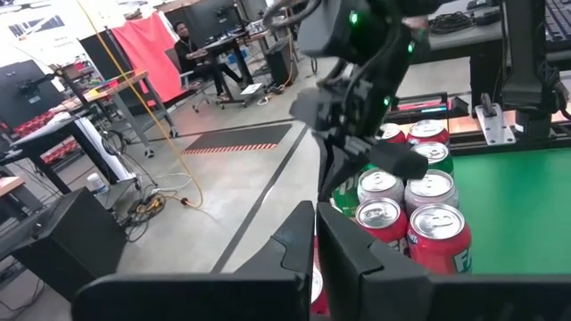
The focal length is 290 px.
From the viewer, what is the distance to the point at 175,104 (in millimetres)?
5362

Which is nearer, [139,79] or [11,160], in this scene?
[11,160]

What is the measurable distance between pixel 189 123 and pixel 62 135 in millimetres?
1972

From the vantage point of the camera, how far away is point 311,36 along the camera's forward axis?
0.895 feet

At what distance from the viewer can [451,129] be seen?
2.361 feet

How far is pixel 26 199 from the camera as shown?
2.070 metres

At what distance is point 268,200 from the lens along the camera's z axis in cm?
220.3

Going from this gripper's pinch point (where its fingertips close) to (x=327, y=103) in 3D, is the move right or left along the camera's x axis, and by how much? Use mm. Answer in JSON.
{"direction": "right", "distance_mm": 27}

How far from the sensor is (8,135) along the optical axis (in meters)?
2.334

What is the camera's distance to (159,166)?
11.377 feet

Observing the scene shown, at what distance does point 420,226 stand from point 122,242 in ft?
8.485

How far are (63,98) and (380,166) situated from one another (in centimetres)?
340.8

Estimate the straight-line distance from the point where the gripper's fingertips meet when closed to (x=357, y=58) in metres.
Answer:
0.219

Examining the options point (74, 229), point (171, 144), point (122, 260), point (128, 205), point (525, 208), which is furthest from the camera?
point (171, 144)

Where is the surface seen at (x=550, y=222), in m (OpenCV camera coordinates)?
(0.407, 0.093, 0.444)

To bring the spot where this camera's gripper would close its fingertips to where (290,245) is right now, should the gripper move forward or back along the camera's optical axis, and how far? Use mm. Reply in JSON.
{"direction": "back", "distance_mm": 40}

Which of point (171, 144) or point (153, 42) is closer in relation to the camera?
point (171, 144)

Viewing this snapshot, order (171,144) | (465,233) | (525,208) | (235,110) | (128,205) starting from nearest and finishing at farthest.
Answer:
(465,233) → (525,208) → (128,205) → (171,144) → (235,110)

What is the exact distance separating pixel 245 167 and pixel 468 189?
7.588ft

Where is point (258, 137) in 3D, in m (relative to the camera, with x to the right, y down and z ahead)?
(-0.329, -0.279, 3.208)

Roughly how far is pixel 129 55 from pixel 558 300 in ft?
18.285

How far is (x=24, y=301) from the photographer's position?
2089 mm

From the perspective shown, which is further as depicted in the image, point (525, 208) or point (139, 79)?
point (139, 79)

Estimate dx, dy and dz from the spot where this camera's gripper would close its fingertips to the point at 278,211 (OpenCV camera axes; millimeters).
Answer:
(-75, 325, 1933)

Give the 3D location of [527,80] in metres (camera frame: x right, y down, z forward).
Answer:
(0.430, -0.148, 0.512)

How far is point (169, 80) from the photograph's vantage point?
16.673ft

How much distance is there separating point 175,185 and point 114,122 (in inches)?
83.94
